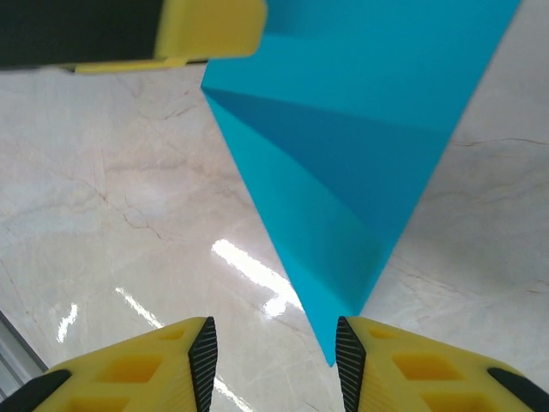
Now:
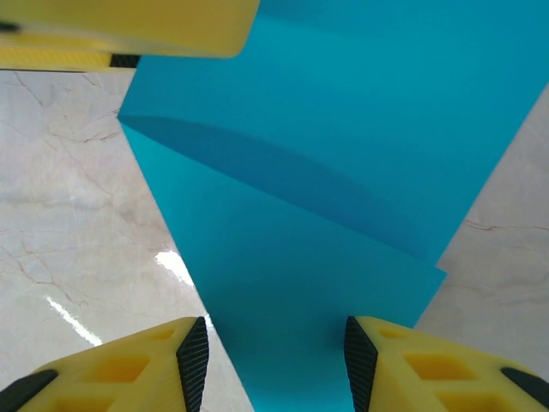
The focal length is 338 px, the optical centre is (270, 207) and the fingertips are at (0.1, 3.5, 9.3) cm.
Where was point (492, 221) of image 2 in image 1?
[473, 138]
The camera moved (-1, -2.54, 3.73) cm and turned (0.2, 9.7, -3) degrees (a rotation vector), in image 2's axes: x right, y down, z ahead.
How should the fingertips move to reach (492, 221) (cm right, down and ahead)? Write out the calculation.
In image 1: (473, 138)
Lens distortion: small
With the camera's turn undone = (473, 138) rotated by (-0.2, -9.7, 3) degrees = (405, 153)
Disparity in x = 405 - 492 = -87 px
Pixels from centre = 405 - 270 = 135 px
Depth = (focal length × move right - pixels from centre × move ahead) / disparity = (338 × (-1) - 135 × 3.73) / (-87) = (-338 - 503.55) / (-87) = -841.55 / (-87) = 9.7 cm
Right of the camera = (x - centre x) × depth / focal length = (492 - 270) × 9.7 / 338 = 6.4 cm
Down from the camera = (y - centre y) × depth / focal length = (221 - 207) × 9.7 / 338 = 0.4 cm
From the fingertips = (right, down, depth) - fingertips = (6.4, 0.4, 9.7) - (0.1, 3.5, 9.3) = (6.3, -3.1, 0.4) cm
Between the fingers? no
